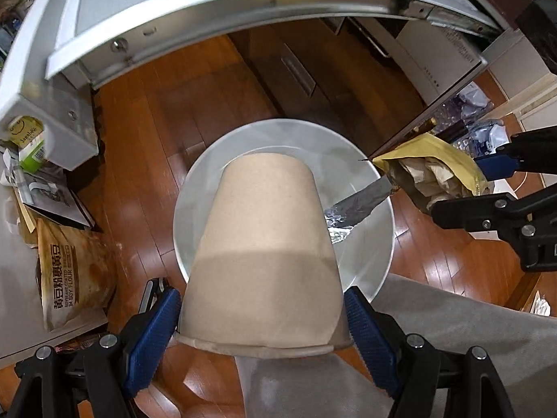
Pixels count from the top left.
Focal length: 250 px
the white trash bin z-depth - 12.6 in
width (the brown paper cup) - 2.4 in
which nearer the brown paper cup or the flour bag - the brown paper cup
